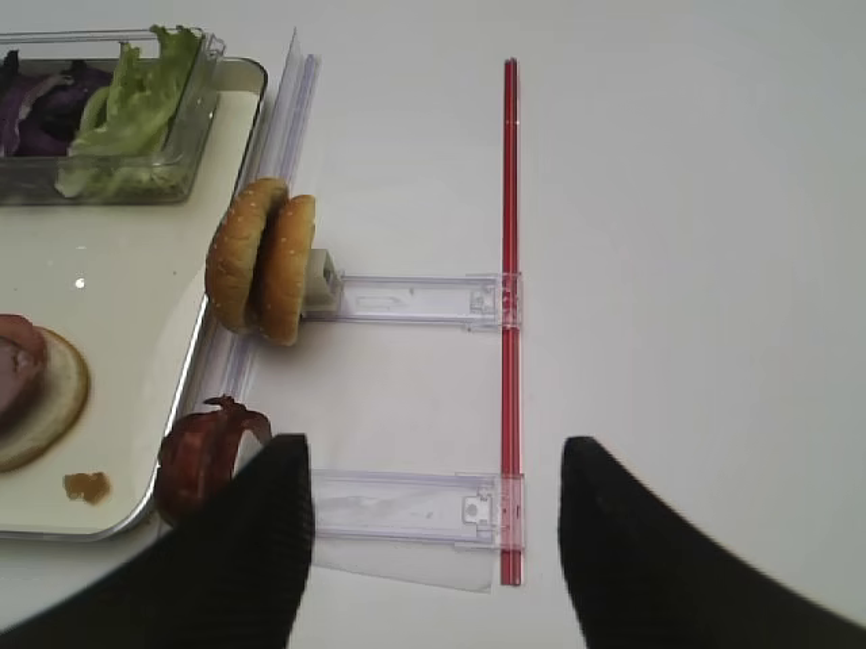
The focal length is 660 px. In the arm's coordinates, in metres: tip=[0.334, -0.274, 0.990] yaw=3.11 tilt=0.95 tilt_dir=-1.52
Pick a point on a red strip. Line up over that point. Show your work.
Red strip: pixel (512, 557)
Where the gripper would land: (486, 635)
Error right in the image ≈ 0.014 m
Error up in the image ≈ 0.034 m
Image right, in the arm's axes = (cos(yaw), sin(yaw)) = (cos(3.11), sin(3.11)) = (-1.000, 0.032)
Image up, in the arm's axes = (-sin(yaw), cos(yaw)) = (-0.032, -1.000)
Move = error right × image right + error up × image up = 0.014 × (-1.000, 0.032) + 0.034 × (-0.032, -1.000) = (-0.015, -0.034) m
Target = tip + move = (0.334, -0.274) + (-0.015, -0.034) = (0.319, -0.308) m
Distance to move = √((-0.015)² + (-0.034)²) = 0.037 m
Lined up already (within 0.02 m)? 0.037 ≥ 0.02, so no
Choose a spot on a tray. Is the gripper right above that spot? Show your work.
Tray: pixel (106, 276)
Where the gripper would land: (486, 635)
Error right in the image ≈ -0.242 m
Error up in the image ≈ 0.212 m
Image right, in the arm's axes = (cos(yaw), sin(yaw)) = (cos(3.11), sin(3.11)) = (-1.000, 0.032)
Image up, in the arm's axes = (-sin(yaw), cos(yaw)) = (-0.032, -1.000)
Move = error right × image right + error up × image up = -0.242 × (-1.000, 0.032) + 0.212 × (-0.032, -1.000) = (0.235, -0.220) m
Target = tip + move = (0.334, -0.274) + (0.235, -0.220) = (0.569, -0.494) m
Distance to move = √(0.235² + (-0.220)²) = 0.322 m
Lined up (within 0.02 m)? 0.322 ≥ 0.02, so no
